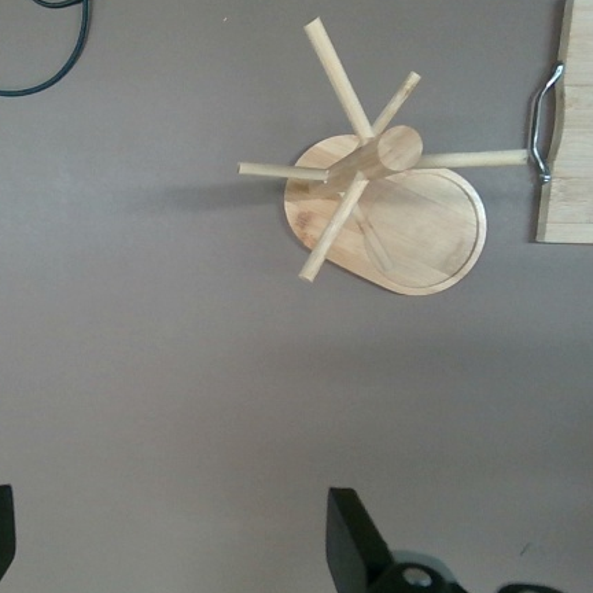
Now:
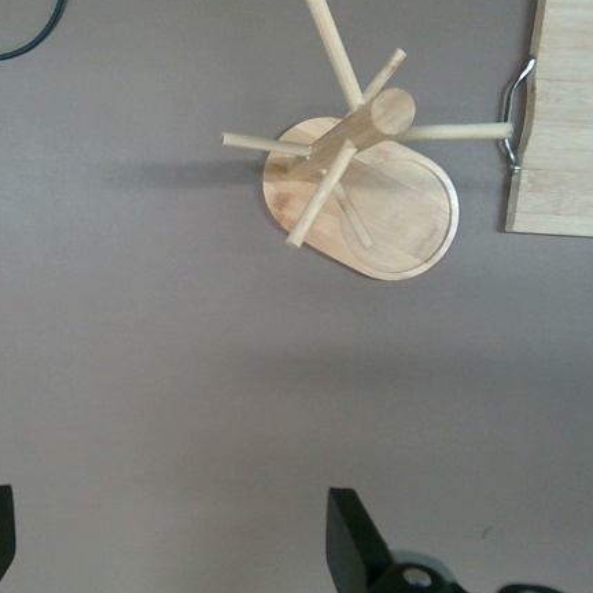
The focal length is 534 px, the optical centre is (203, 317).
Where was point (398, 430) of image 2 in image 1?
[429, 445]
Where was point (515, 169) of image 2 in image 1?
[545, 178]
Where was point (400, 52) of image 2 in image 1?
[414, 76]
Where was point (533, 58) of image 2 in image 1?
[561, 64]
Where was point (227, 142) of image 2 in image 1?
[243, 171]
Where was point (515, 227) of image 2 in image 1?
[547, 237]
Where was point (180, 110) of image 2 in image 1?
[201, 134]
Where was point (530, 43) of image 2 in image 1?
[558, 48]
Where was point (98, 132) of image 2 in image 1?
[121, 159]
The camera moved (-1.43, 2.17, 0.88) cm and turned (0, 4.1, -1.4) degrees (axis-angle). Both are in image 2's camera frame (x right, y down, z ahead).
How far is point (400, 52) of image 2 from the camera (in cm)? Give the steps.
Match in image 1: (414, 76)
Lens distortion: small
With the camera's turn undone = (414, 76) rotated by (0, -4.1, 1.4) degrees = (377, 87)
Shift in y = 87 - 52 = 35 px
Pixels from centre = 87 - 317 = -230 px
Depth = (focal length × move down - pixels from centre × move ahead) / shift = (534 × 2.17 - (-230) × 0.88) / 35 = (1158.78 - (-202.4)) / 35 = 1361.18 / 35 = 38.9 cm
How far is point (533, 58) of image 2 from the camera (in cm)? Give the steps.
Match in image 1: (561, 64)
Lens distortion: small
With the camera's turn undone = (561, 64) rotated by (0, -4.1, 1.4) degrees = (514, 83)
Shift in y = 83 - 58 = 25 px
Pixels from centre = 83 - 317 = -234 px
Depth = (focal length × move down - pixels from centre × move ahead) / shift = (534 × 2.17 - (-234) × 0.88) / 25 = (1158.78 - (-205.92)) / 25 = 1364.7 / 25 = 54.6 cm
